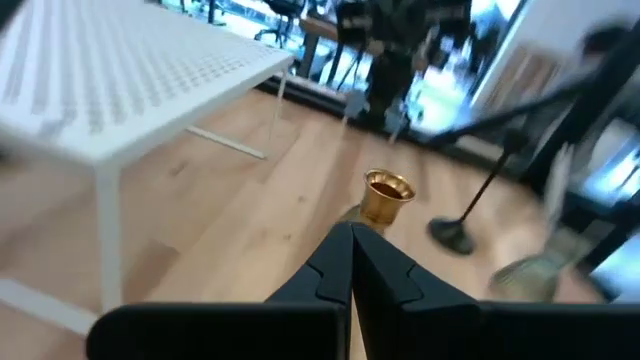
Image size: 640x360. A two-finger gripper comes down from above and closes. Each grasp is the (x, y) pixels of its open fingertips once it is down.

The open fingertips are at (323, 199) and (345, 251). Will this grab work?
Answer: No

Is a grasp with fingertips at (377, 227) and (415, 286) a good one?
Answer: No

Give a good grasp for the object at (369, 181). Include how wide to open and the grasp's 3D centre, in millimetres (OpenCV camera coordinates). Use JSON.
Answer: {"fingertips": [[347, 192], [402, 251]], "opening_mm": 61, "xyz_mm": [34, 24, 217]}

